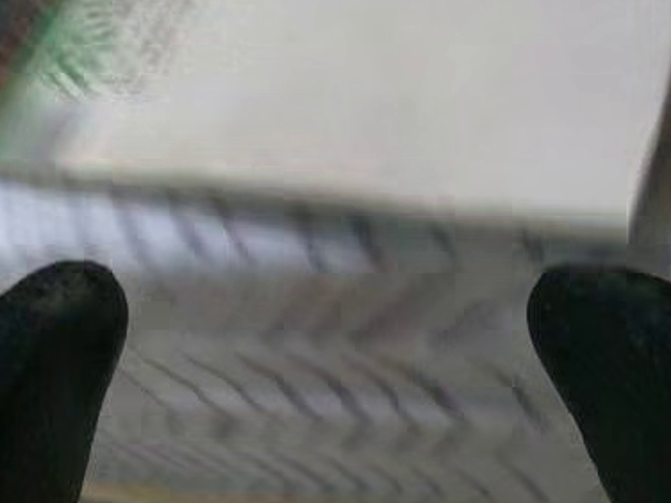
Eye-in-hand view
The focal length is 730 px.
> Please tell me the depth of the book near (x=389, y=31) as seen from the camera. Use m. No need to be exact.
0.15 metres
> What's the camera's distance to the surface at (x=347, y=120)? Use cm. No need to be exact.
14 centimetres
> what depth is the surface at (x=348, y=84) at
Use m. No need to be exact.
0.15 metres
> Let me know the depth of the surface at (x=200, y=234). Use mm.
160 millimetres
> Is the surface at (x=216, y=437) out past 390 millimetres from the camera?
nope
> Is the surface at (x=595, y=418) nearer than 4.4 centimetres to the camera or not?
nope
